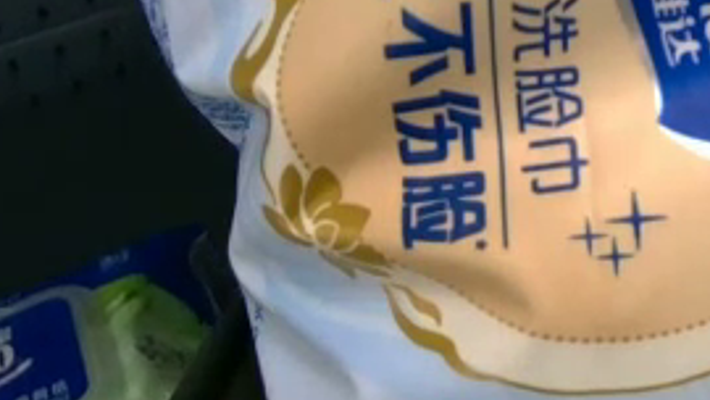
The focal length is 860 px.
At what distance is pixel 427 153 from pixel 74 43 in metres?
0.46

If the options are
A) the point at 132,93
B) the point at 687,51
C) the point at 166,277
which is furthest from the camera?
the point at 132,93

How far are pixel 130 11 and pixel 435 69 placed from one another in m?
0.45

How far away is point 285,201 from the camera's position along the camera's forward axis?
0.08m

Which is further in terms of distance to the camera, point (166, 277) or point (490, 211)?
point (166, 277)

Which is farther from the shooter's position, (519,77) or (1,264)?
(1,264)

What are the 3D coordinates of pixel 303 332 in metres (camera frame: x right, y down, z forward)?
(-0.005, 0.013, 0.082)

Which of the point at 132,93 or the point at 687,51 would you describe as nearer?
the point at 687,51

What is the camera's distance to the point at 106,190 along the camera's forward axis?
1.511 feet

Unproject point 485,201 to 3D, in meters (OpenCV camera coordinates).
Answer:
(0.011, 0.000, 0.074)

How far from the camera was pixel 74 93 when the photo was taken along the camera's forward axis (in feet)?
1.69

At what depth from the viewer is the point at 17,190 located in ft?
1.54

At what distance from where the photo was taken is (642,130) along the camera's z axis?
7.1 cm

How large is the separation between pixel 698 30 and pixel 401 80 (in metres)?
0.03

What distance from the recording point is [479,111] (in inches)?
2.87

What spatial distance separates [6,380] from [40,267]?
123 mm

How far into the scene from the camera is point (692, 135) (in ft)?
0.23

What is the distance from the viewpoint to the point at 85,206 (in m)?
0.46

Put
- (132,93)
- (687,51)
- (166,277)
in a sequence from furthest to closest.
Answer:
(132,93)
(166,277)
(687,51)

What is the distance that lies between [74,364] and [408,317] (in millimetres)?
263

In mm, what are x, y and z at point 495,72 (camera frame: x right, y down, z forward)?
(12, -10, 72)

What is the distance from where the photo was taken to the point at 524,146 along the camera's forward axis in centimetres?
7.2

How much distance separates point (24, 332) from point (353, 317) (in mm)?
282
